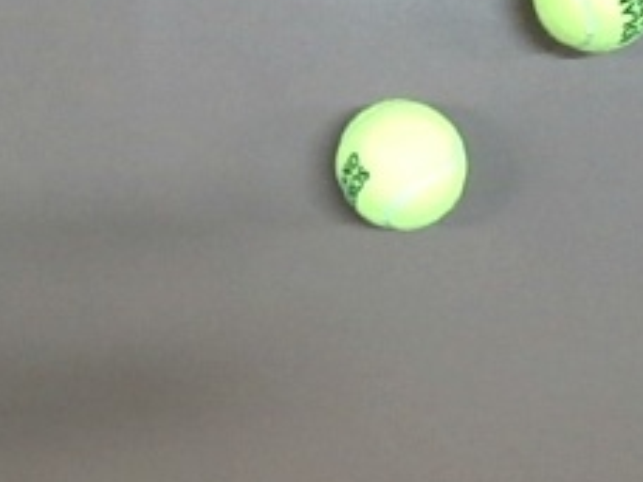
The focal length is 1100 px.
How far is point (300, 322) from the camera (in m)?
0.629
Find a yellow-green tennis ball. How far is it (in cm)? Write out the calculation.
Position in the image: (401, 162)
Edges: (337, 164), (466, 164)
Size in the image = 466 - 337 = 129 px
Real size ~ 6.7 cm
Distance from the camera = focal length * real size / size in the image = 1100 * 6.7 / 129 = 57.1 cm
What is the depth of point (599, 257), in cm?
62.2
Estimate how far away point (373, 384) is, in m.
0.635
